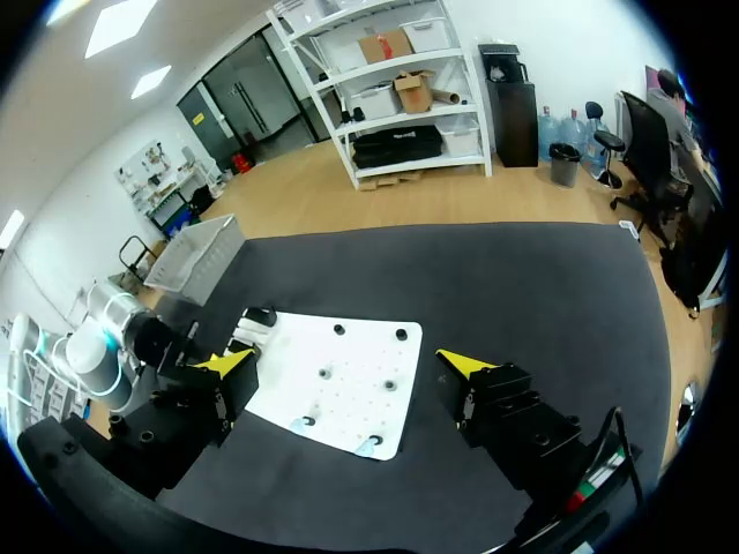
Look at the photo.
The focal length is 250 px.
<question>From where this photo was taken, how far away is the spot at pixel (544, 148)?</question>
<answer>1.37 m</answer>
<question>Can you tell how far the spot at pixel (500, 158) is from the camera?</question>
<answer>1.64 m</answer>
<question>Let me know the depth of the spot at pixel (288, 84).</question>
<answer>2.80 m</answer>
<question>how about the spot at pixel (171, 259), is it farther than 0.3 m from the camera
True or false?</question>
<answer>true</answer>
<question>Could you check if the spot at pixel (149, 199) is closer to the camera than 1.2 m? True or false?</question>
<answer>false</answer>
